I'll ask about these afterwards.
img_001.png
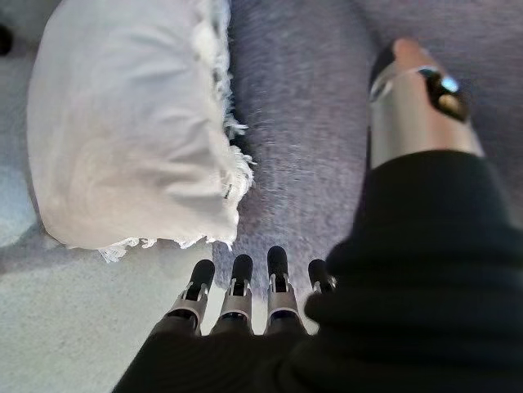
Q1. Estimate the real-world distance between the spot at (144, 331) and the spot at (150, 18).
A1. 49.8 centimetres

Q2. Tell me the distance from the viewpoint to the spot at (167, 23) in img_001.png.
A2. 21.3 centimetres

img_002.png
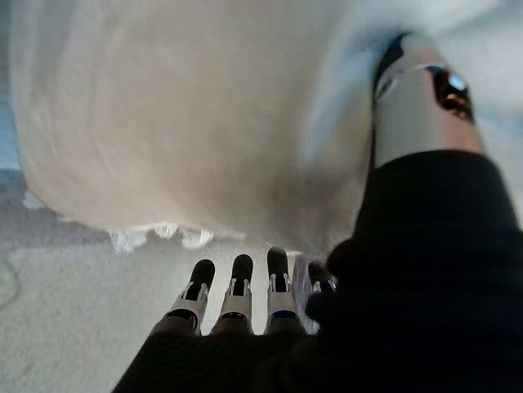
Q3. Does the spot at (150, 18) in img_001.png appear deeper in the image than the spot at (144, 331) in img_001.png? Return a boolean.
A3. false

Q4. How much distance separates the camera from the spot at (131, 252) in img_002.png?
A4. 28.6 centimetres

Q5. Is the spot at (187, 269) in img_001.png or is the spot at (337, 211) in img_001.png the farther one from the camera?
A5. the spot at (187, 269) in img_001.png

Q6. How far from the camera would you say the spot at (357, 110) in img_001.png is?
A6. 34.6 centimetres

